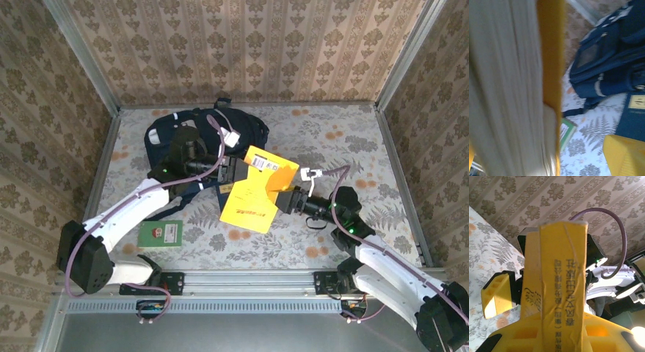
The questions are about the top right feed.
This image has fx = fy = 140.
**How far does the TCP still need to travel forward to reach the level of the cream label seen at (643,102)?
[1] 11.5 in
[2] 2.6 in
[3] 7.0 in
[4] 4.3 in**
3

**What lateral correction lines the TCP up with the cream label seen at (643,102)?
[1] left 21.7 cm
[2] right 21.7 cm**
2

